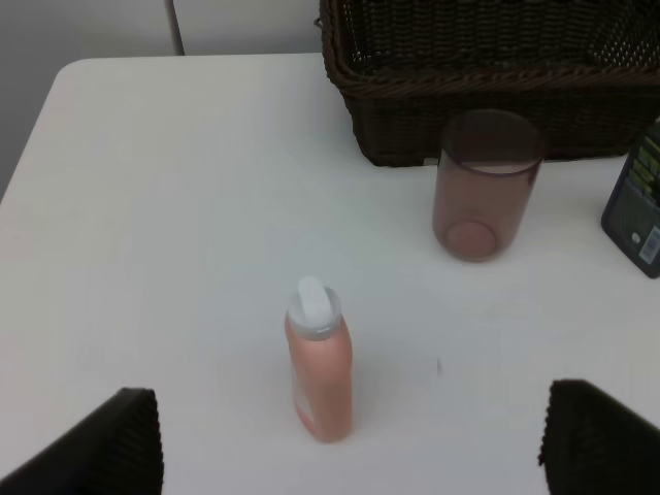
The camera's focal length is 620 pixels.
Measured across, the pink bottle comes to thirty-two millimetres.
As the crow flies, the pink bottle near (315, 325) to the dark basket near (530, 76) is two hundred sixty-six millimetres.
Along the camera's viewing axis, the dark basket is four hundred fifty-six millimetres out.
